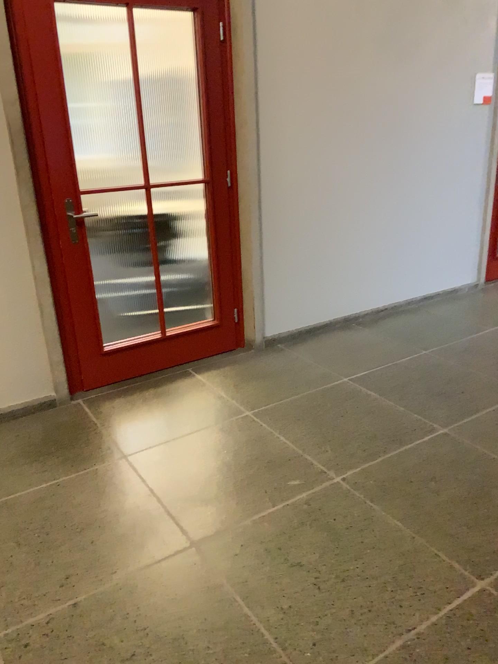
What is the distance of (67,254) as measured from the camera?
9.51ft

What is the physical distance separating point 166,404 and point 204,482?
2.41 feet

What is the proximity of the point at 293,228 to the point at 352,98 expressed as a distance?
922mm

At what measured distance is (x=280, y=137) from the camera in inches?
132

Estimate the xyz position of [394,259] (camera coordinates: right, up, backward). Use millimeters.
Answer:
(1110, 496, -4184)

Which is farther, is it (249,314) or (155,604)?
(249,314)

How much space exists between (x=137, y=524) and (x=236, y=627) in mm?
601

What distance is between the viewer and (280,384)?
124 inches

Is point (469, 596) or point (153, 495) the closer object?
point (469, 596)

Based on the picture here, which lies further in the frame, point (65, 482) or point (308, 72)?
point (308, 72)

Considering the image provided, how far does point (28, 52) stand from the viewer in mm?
2527

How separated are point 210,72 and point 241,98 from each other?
0.73 feet

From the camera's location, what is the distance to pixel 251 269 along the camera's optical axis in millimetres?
3477

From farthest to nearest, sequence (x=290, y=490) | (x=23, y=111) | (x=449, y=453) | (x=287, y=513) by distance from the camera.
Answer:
(x=23, y=111)
(x=449, y=453)
(x=290, y=490)
(x=287, y=513)

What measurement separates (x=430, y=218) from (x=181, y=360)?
89.4 inches

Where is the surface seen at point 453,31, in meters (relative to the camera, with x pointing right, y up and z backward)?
(1.46, 2.08, -3.91)

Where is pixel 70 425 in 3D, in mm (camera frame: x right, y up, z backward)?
(-898, -508, -2785)

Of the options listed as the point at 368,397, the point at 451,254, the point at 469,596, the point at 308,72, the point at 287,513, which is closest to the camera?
the point at 469,596

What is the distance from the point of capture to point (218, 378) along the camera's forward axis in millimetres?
3230

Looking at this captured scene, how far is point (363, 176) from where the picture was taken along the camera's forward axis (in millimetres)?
3797

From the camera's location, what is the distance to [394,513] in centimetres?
208

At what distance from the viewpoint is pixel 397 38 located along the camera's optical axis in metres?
3.63

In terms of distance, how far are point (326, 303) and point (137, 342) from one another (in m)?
1.40
